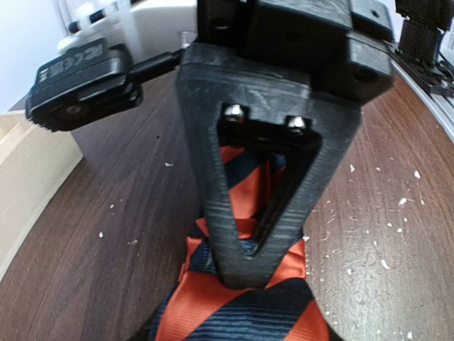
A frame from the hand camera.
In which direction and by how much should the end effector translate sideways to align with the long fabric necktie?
left: 1.1 cm
